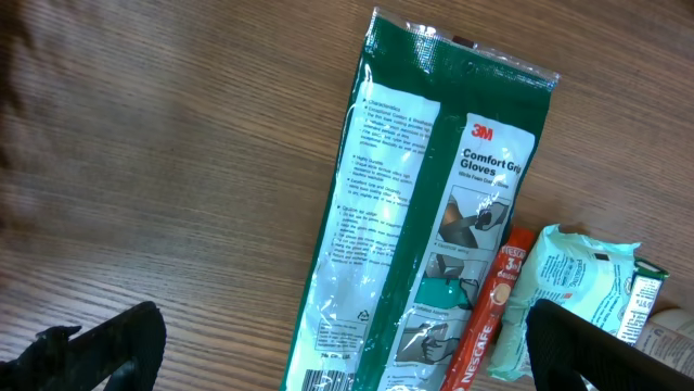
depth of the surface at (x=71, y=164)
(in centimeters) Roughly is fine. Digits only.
21
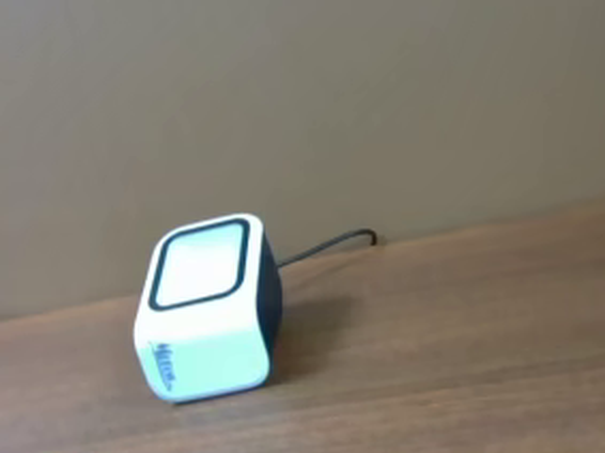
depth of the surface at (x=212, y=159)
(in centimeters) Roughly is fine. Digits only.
65
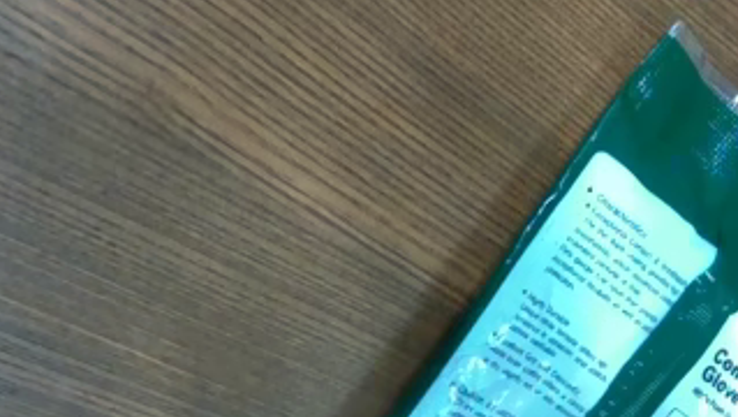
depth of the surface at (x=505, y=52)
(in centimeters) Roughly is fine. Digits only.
21
